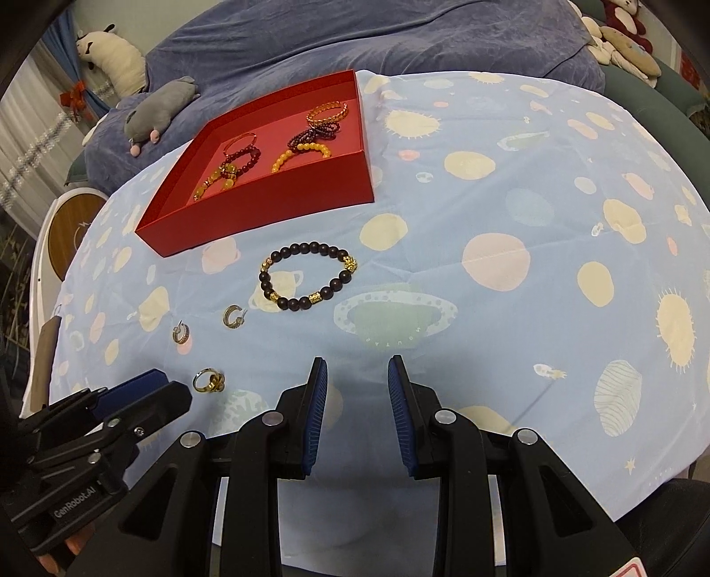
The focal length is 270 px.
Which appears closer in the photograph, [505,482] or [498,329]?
[505,482]

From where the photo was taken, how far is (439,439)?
72 mm

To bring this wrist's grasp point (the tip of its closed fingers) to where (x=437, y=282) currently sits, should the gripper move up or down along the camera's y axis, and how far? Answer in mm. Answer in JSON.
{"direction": "up", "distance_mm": 47}

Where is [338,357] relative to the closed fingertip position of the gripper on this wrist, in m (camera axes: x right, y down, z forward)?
(-0.012, -0.002, 0.030)

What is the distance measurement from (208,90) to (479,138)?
136.1 centimetres

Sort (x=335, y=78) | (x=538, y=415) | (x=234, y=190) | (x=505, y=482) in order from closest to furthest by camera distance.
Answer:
1. (x=505, y=482)
2. (x=538, y=415)
3. (x=234, y=190)
4. (x=335, y=78)

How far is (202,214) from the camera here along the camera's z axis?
20.5 centimetres

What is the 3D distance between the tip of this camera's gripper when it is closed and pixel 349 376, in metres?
0.025

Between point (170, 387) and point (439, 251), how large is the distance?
0.594 feet

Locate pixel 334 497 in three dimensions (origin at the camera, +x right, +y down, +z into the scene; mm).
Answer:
(-12, 108, 121)

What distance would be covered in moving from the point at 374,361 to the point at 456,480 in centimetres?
10.1

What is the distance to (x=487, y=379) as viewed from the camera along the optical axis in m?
0.133

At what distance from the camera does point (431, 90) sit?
0.300 m

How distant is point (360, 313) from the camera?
16.9 centimetres

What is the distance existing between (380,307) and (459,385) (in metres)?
0.066

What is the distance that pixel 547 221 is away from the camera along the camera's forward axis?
166mm

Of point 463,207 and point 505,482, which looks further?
point 463,207

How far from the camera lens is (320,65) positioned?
2.093 ft

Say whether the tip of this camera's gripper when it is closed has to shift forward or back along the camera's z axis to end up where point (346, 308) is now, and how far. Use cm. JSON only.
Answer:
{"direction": "forward", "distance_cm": 4.3}

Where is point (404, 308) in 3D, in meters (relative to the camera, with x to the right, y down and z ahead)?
(0.029, 0.006, 0.163)

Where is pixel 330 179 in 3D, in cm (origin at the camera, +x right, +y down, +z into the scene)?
(-1.9, -8.7, 18.8)

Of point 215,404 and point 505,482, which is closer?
point 505,482

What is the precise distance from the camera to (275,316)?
18.2cm

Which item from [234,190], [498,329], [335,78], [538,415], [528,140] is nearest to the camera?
[538,415]

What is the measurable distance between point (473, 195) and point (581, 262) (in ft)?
0.323

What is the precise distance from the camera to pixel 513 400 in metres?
0.123
